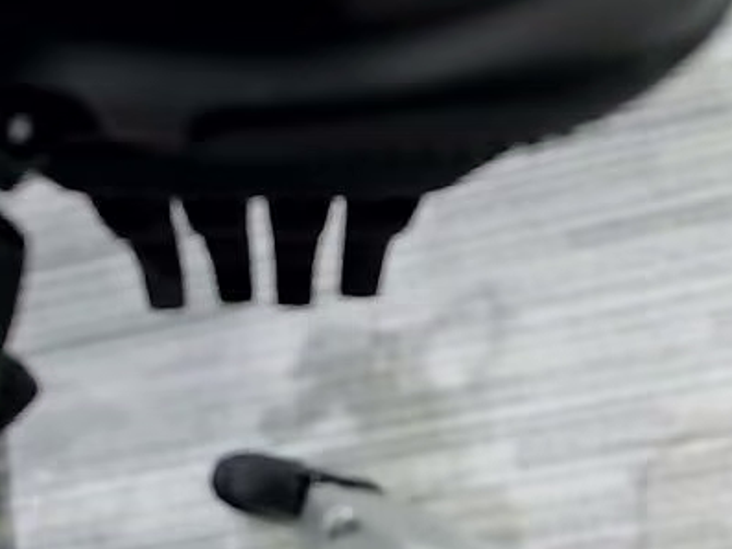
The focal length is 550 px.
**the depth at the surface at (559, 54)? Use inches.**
approximately 2.3 inches

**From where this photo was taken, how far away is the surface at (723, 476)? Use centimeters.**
approximately 57.4 centimeters

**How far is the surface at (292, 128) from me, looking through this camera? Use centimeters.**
approximately 6.1 centimeters

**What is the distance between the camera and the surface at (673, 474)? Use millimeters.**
approximately 578 millimeters

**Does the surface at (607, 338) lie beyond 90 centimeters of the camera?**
no

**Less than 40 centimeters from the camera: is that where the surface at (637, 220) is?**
no

